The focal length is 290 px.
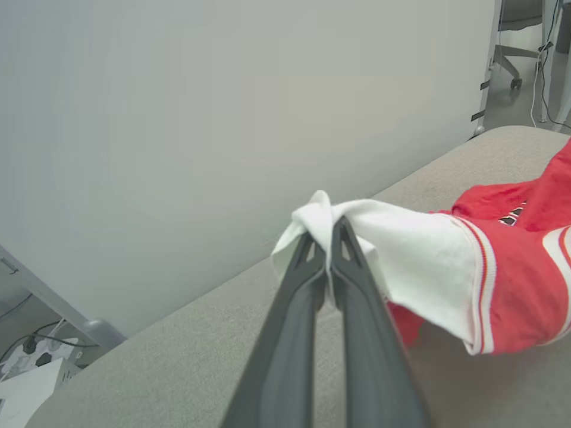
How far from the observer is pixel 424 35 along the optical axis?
0.634m

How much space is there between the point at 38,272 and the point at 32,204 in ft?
0.469

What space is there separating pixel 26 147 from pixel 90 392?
367 mm

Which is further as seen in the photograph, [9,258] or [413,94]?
[413,94]

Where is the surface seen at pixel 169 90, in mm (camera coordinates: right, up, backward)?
(-192, 208, -496)

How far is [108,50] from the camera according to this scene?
438mm

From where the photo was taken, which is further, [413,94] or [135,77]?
[413,94]

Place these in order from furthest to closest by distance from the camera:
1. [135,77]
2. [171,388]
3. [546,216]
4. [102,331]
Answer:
[102,331] → [135,77] → [171,388] → [546,216]

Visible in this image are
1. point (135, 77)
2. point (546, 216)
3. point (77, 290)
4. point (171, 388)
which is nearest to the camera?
point (546, 216)

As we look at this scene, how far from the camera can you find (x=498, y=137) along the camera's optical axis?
0.609m

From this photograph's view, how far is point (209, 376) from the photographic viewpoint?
0.362 meters

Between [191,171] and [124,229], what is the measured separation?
0.557ft

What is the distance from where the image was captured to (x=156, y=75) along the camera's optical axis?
1.565 ft

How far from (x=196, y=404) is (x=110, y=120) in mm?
434

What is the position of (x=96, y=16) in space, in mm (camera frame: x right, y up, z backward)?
(-265, 278, -413)

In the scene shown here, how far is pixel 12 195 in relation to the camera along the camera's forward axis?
48.7cm

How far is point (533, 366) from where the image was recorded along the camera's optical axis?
26.8 centimetres

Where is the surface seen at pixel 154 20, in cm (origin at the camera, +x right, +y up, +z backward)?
(-19.7, 29.2, -44.0)

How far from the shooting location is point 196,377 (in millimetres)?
365

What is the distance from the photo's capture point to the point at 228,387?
13.51 inches

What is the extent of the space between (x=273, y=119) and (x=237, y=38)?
15.7 centimetres

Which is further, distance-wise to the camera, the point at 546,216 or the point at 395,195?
the point at 395,195

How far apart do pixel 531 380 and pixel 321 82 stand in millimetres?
579
